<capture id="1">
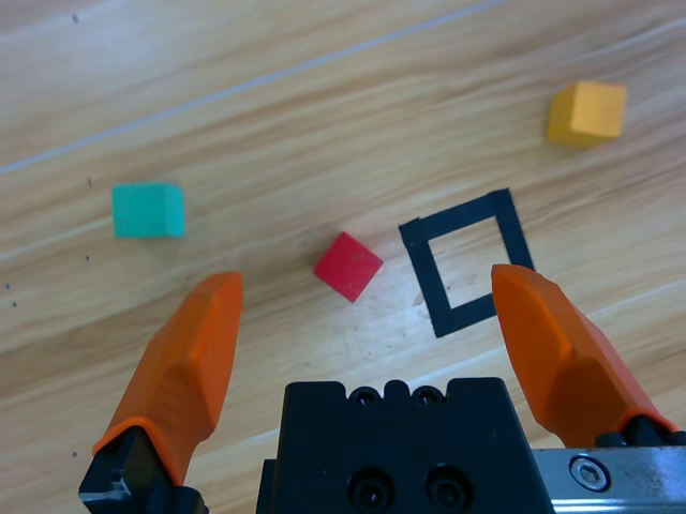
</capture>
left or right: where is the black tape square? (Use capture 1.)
right
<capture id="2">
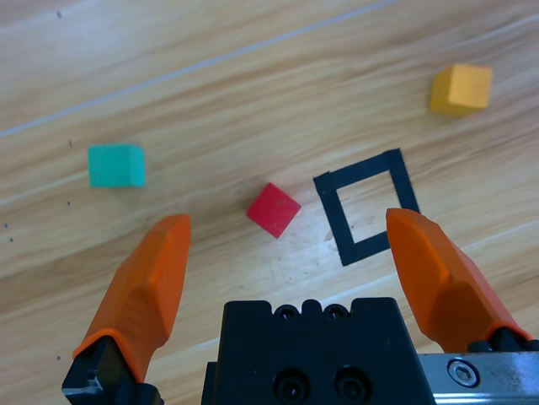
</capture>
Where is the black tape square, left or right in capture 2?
right
